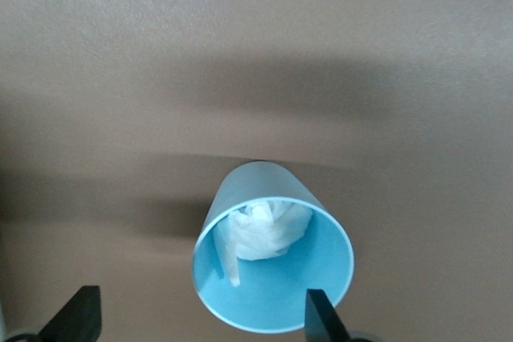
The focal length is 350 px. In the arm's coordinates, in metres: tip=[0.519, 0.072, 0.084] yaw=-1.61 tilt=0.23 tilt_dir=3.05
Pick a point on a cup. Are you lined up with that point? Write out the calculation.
Cup: pixel (268, 302)
Where the gripper would land: (205, 294)
Offset right in the image ≈ 0.034 m
Offset up in the image ≈ -0.016 m
Image right, in the arm's axes = (cos(yaw), sin(yaw)) = (cos(-1.61), sin(-1.61)) = (-0.039, -0.999)
Image up, in the arm's axes = (-sin(yaw), cos(yaw)) = (0.999, -0.039)
Move = offset right × image right + offset up × image up = 0.034 × (-0.039, -0.999) + (-0.016) × (0.999, -0.039) = (-0.017, -0.033) m
Target = tip + move = (0.519, 0.072) + (-0.017, -0.033) = (0.502, 0.039) m
Length of the move = √((-0.017)² + (-0.033)²) = 0.037 m
Lined up (within 0.02 m)? 0.037 ≥ 0.02, so no
